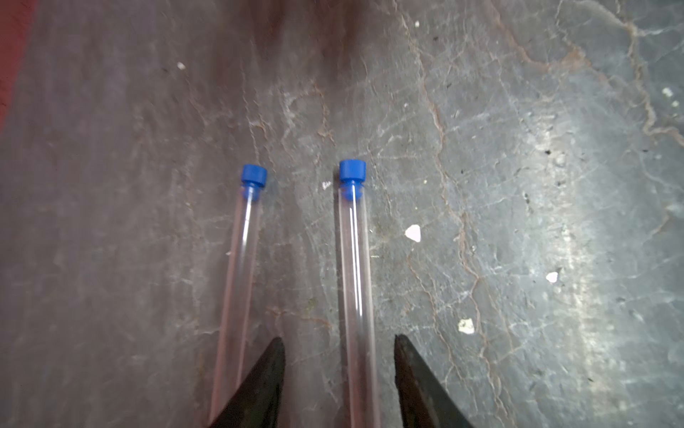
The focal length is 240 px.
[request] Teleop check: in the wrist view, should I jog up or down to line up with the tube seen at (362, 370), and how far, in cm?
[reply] down: 3.8 centimetres
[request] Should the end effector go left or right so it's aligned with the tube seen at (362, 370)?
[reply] right
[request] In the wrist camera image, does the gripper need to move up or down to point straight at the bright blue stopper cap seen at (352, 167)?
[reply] up
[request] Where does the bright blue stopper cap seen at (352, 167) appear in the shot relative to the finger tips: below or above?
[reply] above
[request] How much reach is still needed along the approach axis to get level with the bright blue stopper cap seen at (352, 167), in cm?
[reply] 6.7 centimetres
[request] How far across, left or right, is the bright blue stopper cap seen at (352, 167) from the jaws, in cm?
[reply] right: 0.7 centimetres
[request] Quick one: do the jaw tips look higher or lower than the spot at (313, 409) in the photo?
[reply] higher
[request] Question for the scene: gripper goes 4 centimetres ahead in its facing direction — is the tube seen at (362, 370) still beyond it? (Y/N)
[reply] N
